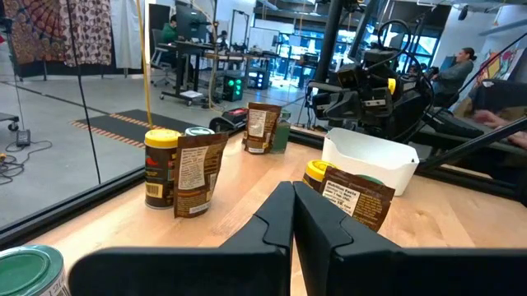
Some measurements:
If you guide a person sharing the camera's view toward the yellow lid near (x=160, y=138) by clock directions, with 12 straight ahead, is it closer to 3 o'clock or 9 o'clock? 9 o'clock
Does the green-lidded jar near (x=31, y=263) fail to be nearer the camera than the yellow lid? no
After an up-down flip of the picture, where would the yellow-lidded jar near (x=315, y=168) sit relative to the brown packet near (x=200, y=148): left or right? right
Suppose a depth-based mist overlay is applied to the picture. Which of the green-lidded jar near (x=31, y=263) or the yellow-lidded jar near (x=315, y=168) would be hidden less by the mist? the green-lidded jar
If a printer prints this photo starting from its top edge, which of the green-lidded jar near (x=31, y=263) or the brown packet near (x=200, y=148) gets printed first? the brown packet
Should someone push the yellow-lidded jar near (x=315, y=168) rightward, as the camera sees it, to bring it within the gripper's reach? no
